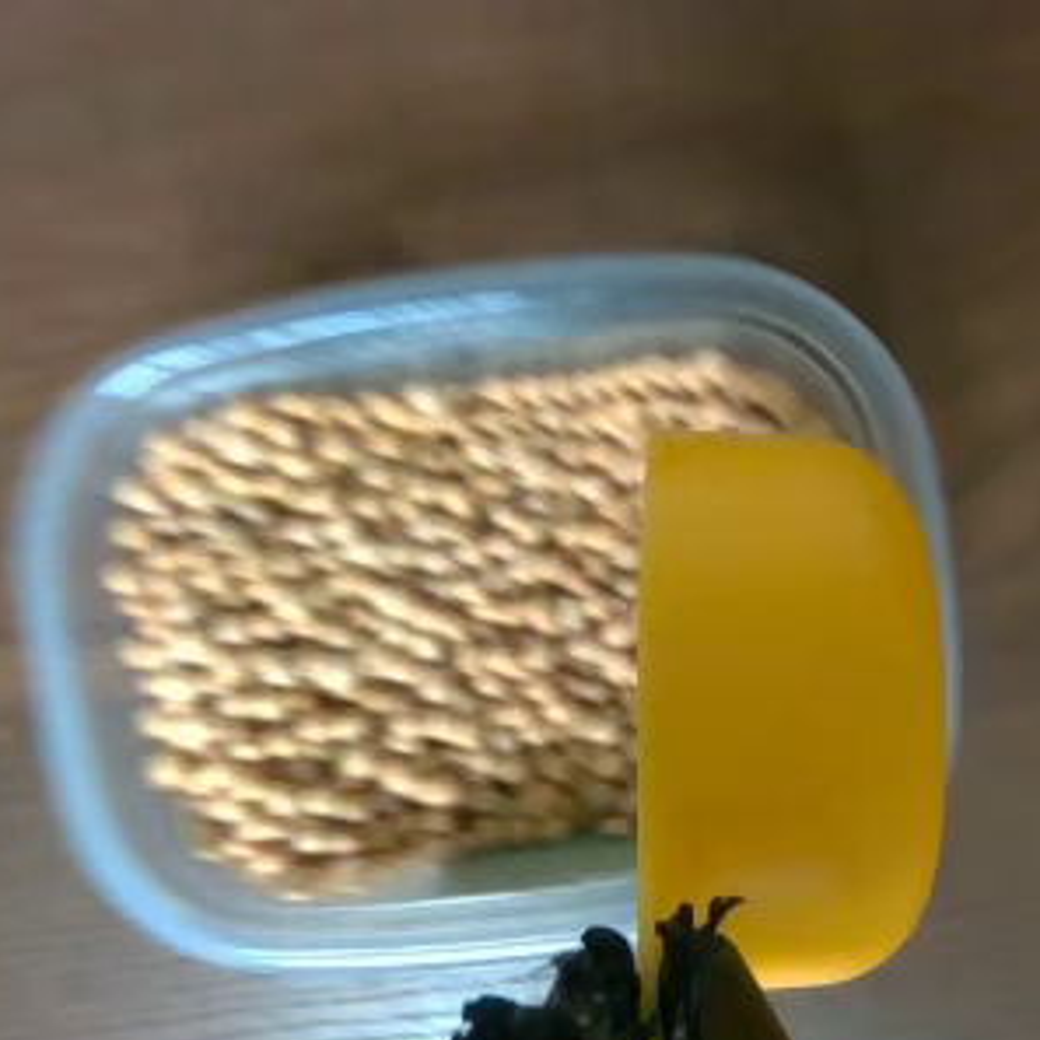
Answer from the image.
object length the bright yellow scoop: 2.3 inches
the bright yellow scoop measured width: 1.2 inches
